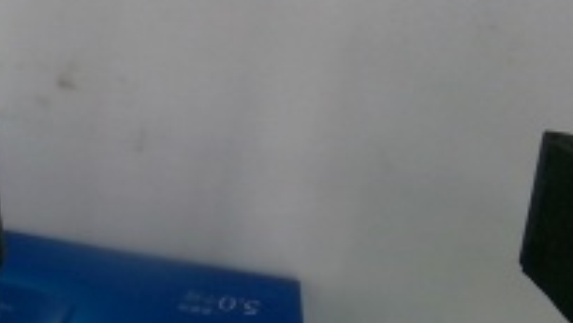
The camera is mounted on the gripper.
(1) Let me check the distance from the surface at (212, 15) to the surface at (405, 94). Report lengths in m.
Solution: about 0.087m
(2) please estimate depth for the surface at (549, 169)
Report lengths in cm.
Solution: about 9.4cm
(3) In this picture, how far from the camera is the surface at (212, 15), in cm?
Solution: about 24.5cm
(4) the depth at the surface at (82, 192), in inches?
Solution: about 10.6in
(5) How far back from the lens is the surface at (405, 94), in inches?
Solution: about 10.3in
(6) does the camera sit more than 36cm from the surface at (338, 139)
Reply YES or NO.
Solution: NO
